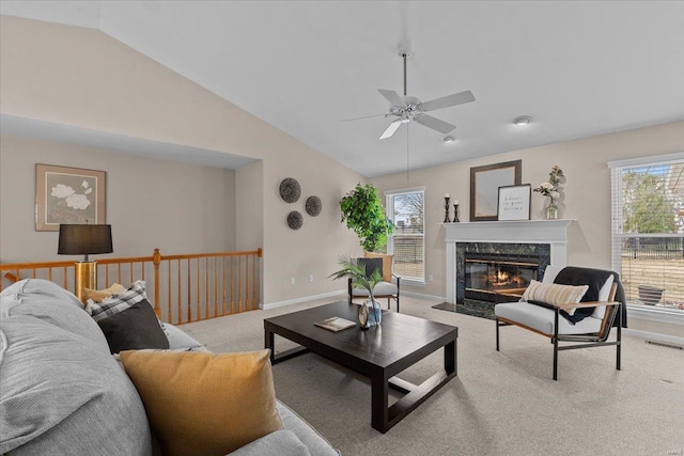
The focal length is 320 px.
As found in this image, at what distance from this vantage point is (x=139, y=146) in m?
4.06

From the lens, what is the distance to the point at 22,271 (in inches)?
145

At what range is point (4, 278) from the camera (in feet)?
11.4

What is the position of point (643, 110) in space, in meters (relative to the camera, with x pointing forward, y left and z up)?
(3.30, -3.13, 1.22)

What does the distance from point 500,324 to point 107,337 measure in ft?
10.9

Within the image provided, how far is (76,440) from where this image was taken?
62 centimetres

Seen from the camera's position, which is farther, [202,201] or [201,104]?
[202,201]

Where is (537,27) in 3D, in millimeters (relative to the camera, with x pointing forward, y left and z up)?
(2492, -1530, 1576)

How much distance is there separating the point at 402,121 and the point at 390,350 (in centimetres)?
193

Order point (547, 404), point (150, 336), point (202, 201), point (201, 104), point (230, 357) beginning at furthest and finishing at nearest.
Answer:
point (202, 201) → point (201, 104) → point (547, 404) → point (150, 336) → point (230, 357)

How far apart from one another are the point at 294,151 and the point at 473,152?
9.15ft

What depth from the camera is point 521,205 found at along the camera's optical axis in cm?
447

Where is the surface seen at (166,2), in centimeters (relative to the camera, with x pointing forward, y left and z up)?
(288, 159, 204)

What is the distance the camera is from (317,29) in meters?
2.90

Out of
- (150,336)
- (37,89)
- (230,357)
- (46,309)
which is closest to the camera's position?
(230,357)

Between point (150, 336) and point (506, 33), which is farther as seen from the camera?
point (506, 33)

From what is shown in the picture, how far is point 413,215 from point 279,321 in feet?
12.3

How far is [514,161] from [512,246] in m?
1.21

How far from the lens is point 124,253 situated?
4379 mm

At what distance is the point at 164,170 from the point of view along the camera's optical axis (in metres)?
4.74

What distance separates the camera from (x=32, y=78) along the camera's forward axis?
3084 millimetres

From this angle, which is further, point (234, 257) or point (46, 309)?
point (234, 257)

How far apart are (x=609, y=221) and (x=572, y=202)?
45cm
